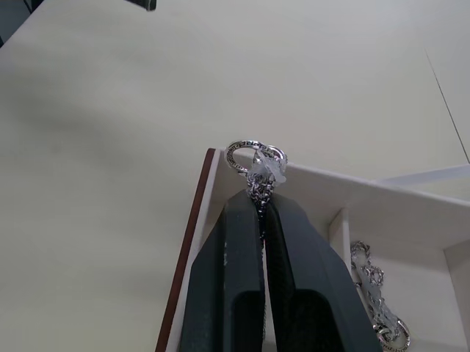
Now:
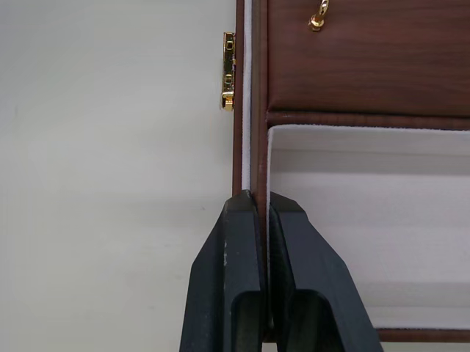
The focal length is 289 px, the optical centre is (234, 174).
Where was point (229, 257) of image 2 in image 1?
on the gripper
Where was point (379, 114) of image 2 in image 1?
moved
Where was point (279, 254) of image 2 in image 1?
on the gripper
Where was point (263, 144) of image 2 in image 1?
moved
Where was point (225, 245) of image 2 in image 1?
on the gripper
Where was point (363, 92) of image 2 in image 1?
out of view
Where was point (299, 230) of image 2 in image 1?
on the gripper
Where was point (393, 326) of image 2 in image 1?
out of view
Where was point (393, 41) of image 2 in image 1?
out of view
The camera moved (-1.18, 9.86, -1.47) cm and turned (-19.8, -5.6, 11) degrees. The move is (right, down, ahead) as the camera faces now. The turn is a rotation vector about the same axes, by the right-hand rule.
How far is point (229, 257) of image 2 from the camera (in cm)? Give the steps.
In image 1: it moves with the camera, so can't triangulate
Depth by eye ≈ 6.3 cm
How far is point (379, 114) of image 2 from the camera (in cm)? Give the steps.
In image 1: it moved, so can't triangulate
Depth by eye ≈ 8.1 cm
